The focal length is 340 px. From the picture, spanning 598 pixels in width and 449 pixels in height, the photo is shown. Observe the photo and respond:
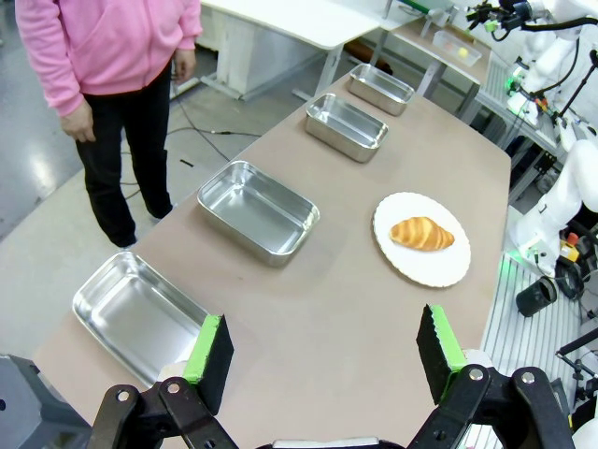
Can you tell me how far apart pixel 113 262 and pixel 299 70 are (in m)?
2.577

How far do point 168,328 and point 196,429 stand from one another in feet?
1.356

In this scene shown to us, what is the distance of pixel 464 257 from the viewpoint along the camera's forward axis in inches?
25.29

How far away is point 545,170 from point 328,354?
6.068ft

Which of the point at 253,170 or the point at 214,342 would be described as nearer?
the point at 214,342

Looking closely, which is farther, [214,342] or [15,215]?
[15,215]

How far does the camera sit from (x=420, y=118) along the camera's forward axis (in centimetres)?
93.9

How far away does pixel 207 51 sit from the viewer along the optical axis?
2.505m

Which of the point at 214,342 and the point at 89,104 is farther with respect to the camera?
the point at 89,104

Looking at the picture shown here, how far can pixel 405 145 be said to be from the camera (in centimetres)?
83.6

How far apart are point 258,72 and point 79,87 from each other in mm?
1624

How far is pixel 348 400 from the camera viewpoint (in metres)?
0.447

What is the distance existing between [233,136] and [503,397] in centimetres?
206.9

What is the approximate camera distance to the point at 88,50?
0.574 metres

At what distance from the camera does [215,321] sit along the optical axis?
0.130 meters

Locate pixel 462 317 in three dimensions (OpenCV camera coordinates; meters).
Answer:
(0.310, 0.166, 0.575)

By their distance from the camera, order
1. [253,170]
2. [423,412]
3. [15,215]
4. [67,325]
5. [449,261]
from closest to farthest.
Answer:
[67,325] < [423,412] < [253,170] < [449,261] < [15,215]

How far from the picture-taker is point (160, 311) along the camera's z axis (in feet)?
1.505

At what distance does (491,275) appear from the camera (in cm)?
65.4

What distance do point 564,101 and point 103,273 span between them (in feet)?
8.655

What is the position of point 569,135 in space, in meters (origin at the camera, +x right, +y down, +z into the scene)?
(1.530, -0.533, 1.423)

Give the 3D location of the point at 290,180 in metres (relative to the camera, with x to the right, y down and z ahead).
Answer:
(-0.017, -0.098, 0.668)

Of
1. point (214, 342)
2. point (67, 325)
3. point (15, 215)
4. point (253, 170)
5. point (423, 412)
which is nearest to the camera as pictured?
point (214, 342)
